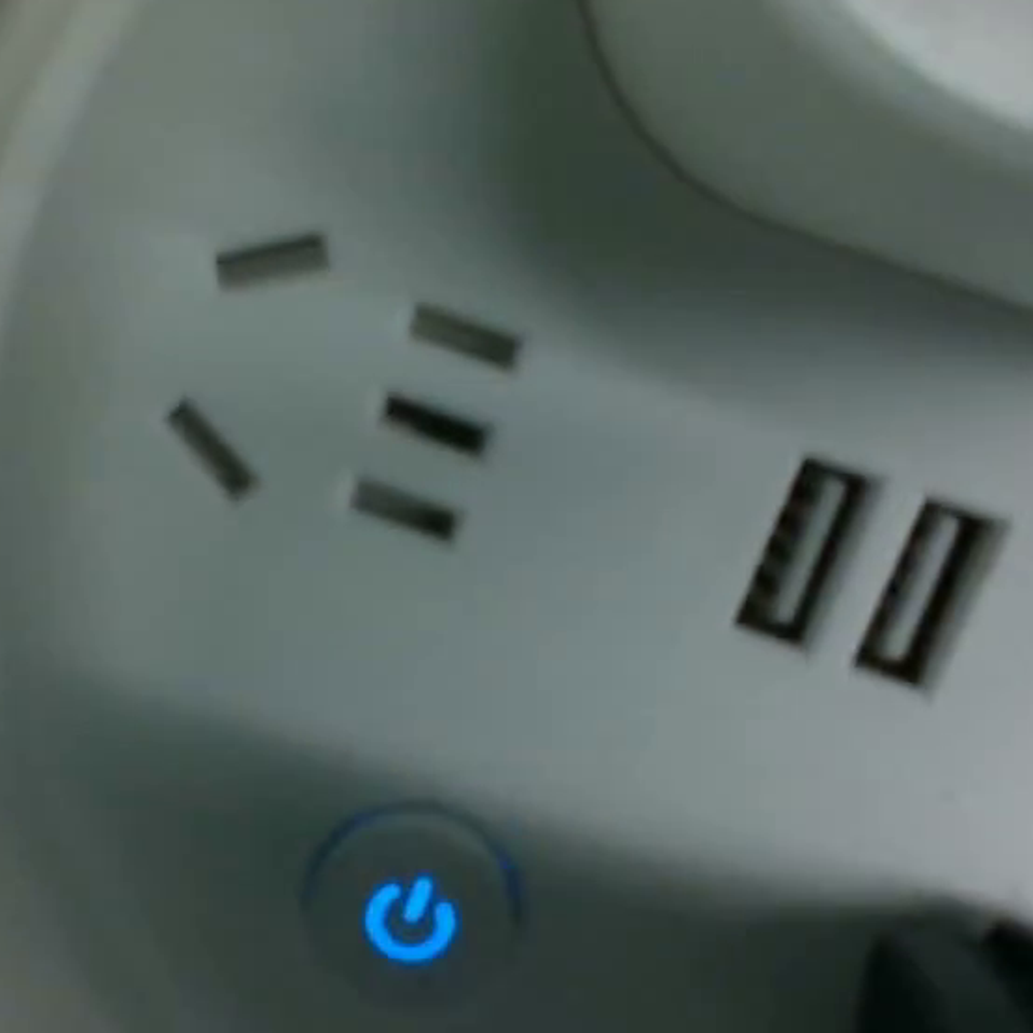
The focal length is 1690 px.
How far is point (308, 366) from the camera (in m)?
0.116
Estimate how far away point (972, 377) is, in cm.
11.3
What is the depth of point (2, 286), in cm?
11.8
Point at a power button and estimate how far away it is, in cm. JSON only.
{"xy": [414, 881], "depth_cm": 12.4}
